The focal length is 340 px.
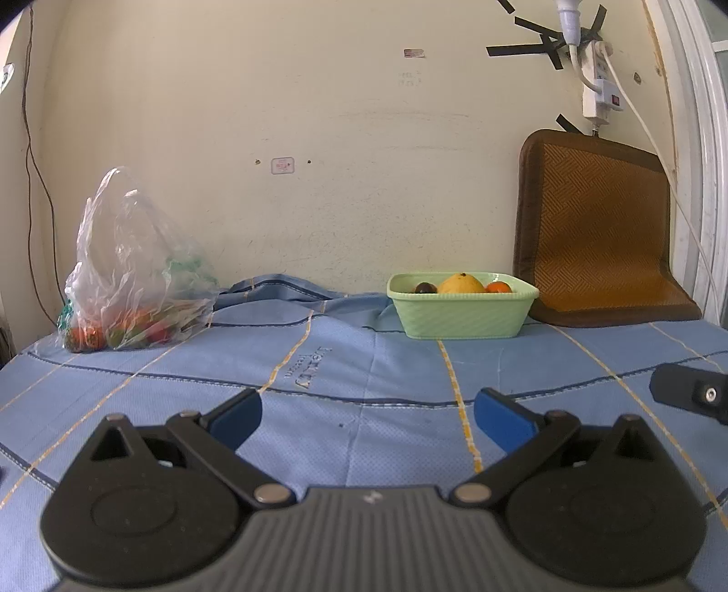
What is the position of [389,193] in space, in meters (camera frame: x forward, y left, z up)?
(0.464, -0.024, 0.170)

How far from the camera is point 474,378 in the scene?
27.6 cm

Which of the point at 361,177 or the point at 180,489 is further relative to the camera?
the point at 361,177

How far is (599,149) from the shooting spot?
40.9 cm

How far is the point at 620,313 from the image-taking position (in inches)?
15.35

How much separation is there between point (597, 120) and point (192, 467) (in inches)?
24.85

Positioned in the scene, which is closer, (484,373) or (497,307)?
(484,373)

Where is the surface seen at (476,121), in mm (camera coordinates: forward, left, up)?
(427, -154, 283)

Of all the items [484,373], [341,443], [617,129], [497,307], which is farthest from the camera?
[617,129]

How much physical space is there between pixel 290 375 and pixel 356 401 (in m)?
0.072

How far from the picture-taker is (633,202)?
1.440 ft

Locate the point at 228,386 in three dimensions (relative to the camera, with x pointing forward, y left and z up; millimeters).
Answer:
(271, 125, -64)

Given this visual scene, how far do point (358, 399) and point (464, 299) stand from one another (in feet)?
0.499

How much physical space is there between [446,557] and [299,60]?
55.4cm

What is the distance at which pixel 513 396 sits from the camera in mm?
243

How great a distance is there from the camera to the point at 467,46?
38.6 centimetres

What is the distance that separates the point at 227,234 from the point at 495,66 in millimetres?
494

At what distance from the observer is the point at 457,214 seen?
47.5 cm

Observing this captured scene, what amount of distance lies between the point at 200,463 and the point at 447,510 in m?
0.057

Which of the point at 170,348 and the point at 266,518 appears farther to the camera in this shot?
the point at 170,348

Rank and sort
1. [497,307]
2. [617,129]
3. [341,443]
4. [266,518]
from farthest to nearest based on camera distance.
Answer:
[617,129], [497,307], [341,443], [266,518]

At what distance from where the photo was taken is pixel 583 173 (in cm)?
42.2

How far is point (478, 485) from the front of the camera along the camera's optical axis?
0.061 m
